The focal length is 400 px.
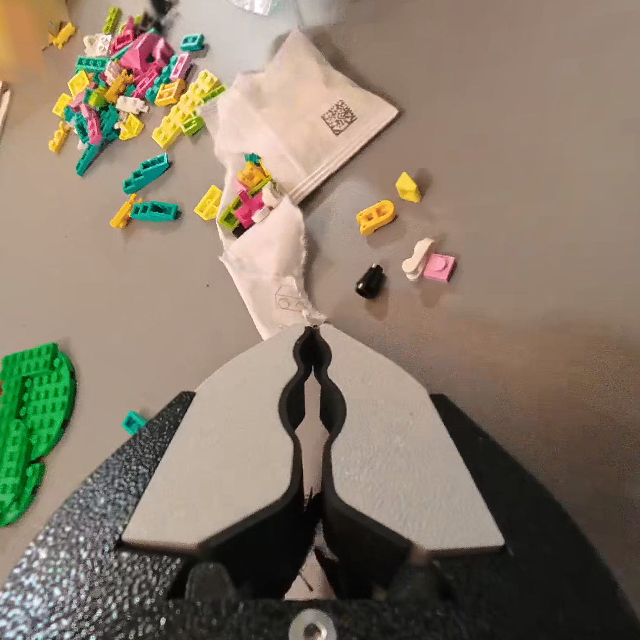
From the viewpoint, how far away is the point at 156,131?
0.238 m

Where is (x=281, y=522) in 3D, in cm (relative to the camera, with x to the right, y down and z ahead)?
(-0.7, 3.6, 6.7)

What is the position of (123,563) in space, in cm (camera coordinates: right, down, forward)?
(-3.0, 3.7, 5.6)

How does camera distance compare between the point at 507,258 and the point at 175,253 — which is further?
the point at 175,253

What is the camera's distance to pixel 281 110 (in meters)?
0.188

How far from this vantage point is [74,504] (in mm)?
65

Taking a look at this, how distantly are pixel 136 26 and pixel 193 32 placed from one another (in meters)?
0.058

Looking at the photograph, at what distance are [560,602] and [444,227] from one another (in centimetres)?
11.6

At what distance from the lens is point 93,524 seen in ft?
0.203

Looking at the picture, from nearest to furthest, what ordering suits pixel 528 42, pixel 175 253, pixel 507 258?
pixel 507 258, pixel 528 42, pixel 175 253

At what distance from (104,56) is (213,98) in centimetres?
13.6

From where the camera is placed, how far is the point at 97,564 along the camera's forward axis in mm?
56

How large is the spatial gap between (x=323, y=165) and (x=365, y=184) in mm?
21

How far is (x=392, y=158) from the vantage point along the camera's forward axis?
16.4cm

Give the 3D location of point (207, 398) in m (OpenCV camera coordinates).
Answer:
(-0.027, 0.019, 0.091)

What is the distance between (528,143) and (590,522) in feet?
0.386

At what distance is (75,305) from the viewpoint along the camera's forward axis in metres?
0.228

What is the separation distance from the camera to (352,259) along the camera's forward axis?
15.7 centimetres

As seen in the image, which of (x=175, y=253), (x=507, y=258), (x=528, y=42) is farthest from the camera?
(x=175, y=253)

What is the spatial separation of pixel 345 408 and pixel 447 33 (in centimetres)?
16.3

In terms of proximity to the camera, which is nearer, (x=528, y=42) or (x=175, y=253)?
(x=528, y=42)

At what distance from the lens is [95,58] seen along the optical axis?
0.940 feet
